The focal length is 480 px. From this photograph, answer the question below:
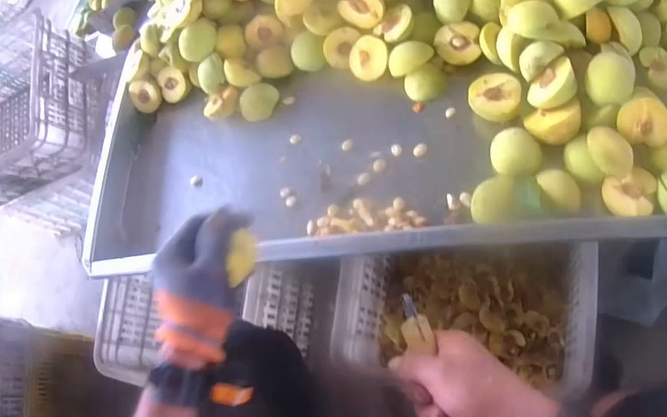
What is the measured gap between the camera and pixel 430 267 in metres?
0.847

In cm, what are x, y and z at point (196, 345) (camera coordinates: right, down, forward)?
(-11.6, 11.1, 37.3)

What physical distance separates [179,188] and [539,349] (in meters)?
0.633

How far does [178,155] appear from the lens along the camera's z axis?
694 mm

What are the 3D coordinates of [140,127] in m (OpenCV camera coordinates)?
(-0.322, -0.147, 0.747)

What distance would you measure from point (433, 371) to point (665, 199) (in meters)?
0.307

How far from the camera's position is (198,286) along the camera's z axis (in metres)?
0.374

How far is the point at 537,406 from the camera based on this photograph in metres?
0.315

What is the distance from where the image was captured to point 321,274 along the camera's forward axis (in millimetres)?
997

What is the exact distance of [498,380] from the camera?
338mm

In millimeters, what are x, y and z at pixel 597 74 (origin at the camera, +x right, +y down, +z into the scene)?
(278, -156, 438)

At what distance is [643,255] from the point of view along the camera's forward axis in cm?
68.6

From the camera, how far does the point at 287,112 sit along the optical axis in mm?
649

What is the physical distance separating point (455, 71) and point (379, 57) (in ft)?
0.329

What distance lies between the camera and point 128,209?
69.8cm

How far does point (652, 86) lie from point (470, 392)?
0.422m
